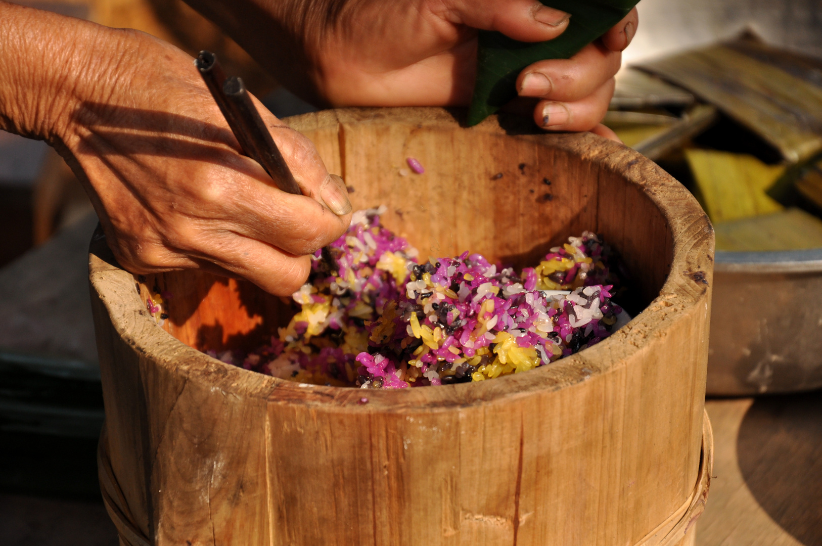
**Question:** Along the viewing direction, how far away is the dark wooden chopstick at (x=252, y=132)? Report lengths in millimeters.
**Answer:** 513 millimeters

